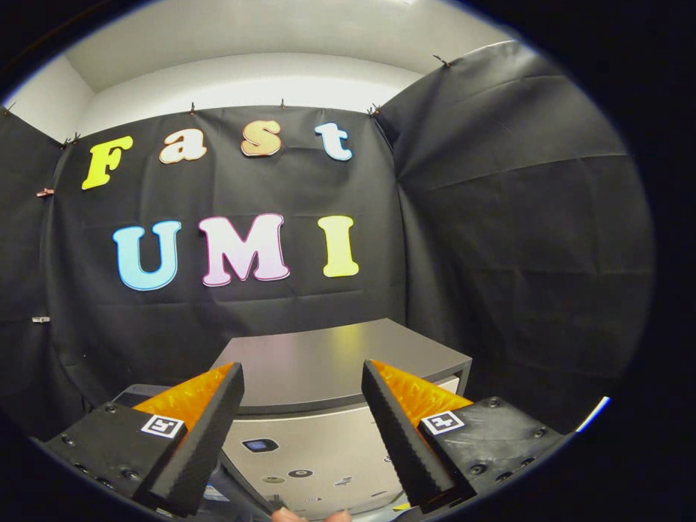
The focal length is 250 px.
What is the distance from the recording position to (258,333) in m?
0.897

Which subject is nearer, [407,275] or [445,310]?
[445,310]

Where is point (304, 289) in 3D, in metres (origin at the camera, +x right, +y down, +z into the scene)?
(-0.178, 0.136, 1.001)

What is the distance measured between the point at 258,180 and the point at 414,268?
825 millimetres

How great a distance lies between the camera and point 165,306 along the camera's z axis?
75.6 centimetres

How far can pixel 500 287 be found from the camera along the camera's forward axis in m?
0.761

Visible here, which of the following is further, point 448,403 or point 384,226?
point 384,226

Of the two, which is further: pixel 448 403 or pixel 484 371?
pixel 484 371

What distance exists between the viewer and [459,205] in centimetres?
87.9

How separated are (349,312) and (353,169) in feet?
2.556

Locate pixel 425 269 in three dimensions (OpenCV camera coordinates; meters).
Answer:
(0.345, 0.042, 1.043)

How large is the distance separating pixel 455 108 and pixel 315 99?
825mm

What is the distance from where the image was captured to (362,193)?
1.128m

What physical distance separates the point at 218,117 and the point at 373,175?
88.0 centimetres

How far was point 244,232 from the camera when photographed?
931 millimetres

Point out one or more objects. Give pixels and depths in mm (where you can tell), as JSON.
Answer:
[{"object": "control panel", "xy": [305, 453]}, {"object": "grey washing machine", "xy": [335, 363], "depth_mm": 365}]

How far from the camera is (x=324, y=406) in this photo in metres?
0.258

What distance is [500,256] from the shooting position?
75.4cm
